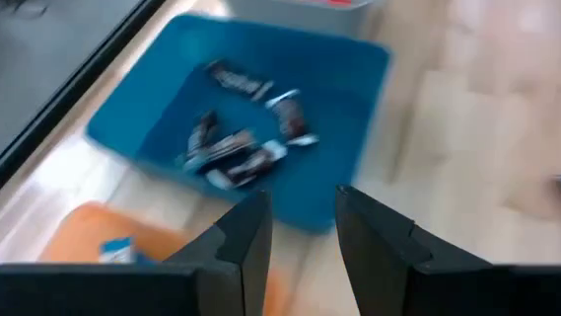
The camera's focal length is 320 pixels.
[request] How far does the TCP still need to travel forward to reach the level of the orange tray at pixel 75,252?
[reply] 4.7 inches
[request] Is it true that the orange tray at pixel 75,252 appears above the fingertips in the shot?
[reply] No
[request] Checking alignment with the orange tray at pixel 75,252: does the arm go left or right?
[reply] Left
